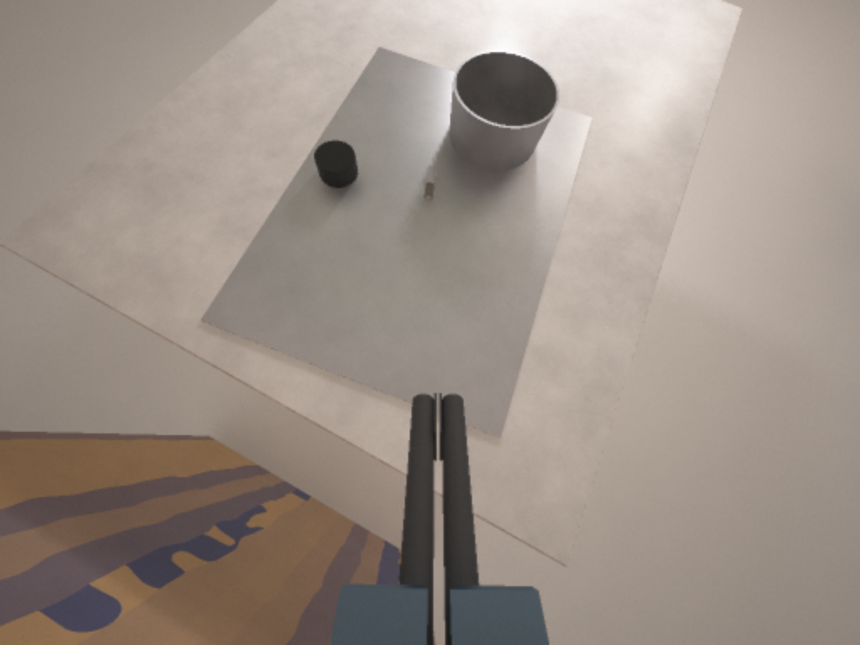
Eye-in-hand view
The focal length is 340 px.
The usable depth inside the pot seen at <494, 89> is 0.059 m.
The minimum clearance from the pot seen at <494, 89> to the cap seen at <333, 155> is 0.124 m.
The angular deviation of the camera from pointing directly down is 19 degrees.
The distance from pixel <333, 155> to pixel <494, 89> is 0.234 m.
